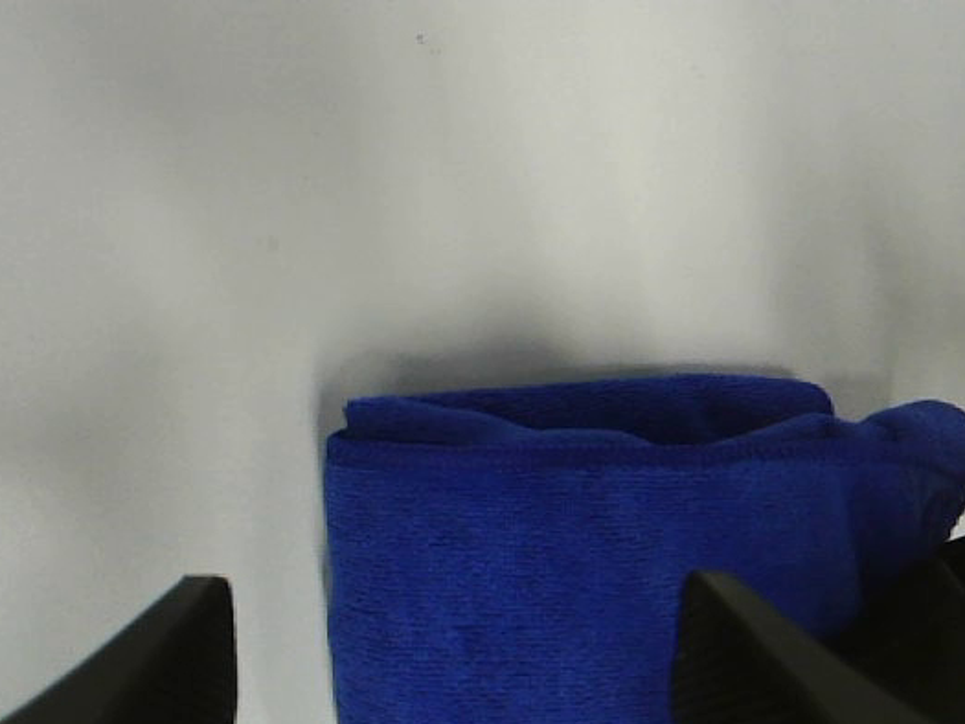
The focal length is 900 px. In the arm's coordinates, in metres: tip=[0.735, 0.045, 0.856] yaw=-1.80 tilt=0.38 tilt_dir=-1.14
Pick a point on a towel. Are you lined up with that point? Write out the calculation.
Towel: pixel (517, 531)
Spot straight below the gripper: (315, 475)
Offset right in the picture: about 0.043 m
Offset up in the picture: about -0.010 m
Picture right, in the arm's axes = (cos(yaw), sin(yaw)) = (cos(-1.80), sin(-1.80)) = (-0.227, -0.974)
Picture up, in the arm's axes = (-sin(yaw), cos(yaw)) = (0.974, -0.227)
Move = offset right * picture right + offset up * picture up = 0.043 * (-0.227, -0.974) + (-0.010) * (0.974, -0.227) = (-0.020, -0.040) m
Target = tip + move = (0.735, 0.045) + (-0.020, -0.040) = (0.715, 0.005) m
Distance to move = sqrt((-0.020)^2 + (-0.040)^2) = 0.045 m
Lined up (within 0.02 m)? 0.045 >= 0.02, so no
